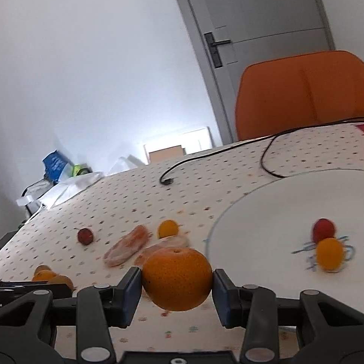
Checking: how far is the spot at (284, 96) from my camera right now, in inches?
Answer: The spot at (284, 96) sits about 28.9 inches away.
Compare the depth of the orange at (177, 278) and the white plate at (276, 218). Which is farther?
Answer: My answer is the white plate.
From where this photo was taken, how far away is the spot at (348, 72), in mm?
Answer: That's 662 millimeters.
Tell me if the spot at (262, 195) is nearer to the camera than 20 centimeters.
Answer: nope
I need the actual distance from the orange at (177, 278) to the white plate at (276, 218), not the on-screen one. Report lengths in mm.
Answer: Best guess: 181 millimeters.
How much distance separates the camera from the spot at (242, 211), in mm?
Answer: The camera is 271 millimeters from the spot at (242, 211).
